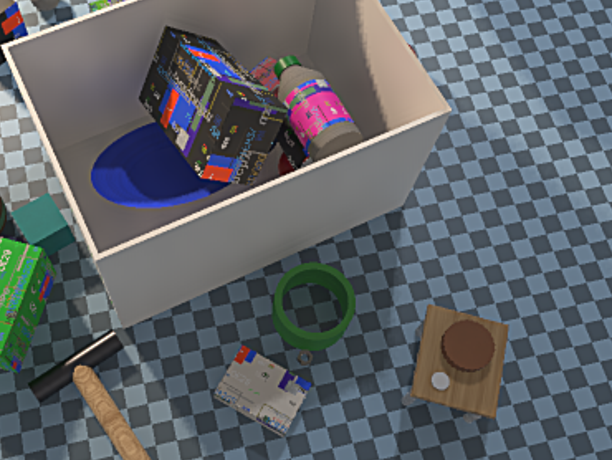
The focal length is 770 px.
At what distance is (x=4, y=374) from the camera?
84.2 centimetres

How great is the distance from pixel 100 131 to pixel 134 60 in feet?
0.431

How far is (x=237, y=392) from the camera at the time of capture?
836mm

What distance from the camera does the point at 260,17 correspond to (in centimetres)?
93.5

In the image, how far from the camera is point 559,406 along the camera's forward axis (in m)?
0.899

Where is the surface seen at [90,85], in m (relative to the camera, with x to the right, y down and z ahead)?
(-0.252, -0.169, 0.881)

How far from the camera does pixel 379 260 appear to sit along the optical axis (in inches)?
37.35

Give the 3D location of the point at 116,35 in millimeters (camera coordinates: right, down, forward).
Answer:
(-207, -213, 830)

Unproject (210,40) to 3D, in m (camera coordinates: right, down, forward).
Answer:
(-0.110, -0.218, 0.882)

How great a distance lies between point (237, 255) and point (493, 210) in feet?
1.140

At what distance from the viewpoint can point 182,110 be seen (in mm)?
806

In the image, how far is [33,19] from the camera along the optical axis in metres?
1.041

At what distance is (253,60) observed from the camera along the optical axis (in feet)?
3.310

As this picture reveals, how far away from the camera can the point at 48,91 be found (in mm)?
853
